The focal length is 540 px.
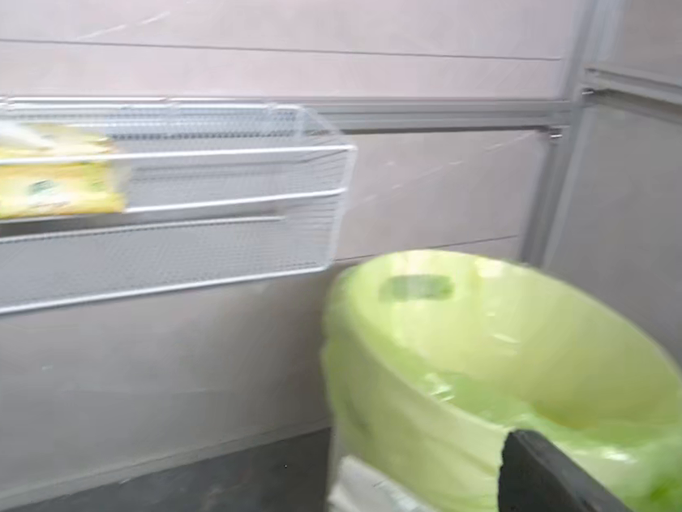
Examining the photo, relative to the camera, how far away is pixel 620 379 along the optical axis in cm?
54.6

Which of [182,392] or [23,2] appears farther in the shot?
[182,392]

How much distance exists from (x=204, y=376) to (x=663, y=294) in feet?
1.94

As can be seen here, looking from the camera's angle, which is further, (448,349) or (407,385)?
(448,349)

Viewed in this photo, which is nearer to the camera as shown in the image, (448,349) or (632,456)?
(632,456)

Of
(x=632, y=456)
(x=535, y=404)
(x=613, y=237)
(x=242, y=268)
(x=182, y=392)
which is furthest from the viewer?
(x=613, y=237)

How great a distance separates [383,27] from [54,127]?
0.39 metres

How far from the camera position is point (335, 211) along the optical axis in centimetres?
54.4

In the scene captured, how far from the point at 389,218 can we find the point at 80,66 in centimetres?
43.7

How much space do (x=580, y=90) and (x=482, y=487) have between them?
591 mm

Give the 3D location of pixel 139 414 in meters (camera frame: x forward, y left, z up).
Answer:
(0.676, 0.254, -0.182)

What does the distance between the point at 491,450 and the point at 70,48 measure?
0.46 m

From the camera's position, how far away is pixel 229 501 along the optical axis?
2.202 feet

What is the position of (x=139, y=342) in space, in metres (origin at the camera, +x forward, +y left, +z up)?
(0.635, 0.242, -0.094)

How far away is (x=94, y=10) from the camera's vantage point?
0.45 m

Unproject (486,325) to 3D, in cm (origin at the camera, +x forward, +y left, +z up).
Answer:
(63.4, -14.4, -6.2)

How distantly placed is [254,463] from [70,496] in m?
0.22

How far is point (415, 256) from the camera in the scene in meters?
0.61

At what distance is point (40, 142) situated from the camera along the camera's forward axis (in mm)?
387

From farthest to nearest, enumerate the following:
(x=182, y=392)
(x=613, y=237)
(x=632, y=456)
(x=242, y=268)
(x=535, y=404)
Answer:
(x=613, y=237), (x=182, y=392), (x=535, y=404), (x=242, y=268), (x=632, y=456)

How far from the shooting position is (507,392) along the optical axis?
2.073 feet

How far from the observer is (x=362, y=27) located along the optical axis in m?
0.61

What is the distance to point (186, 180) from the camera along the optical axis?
0.48 m
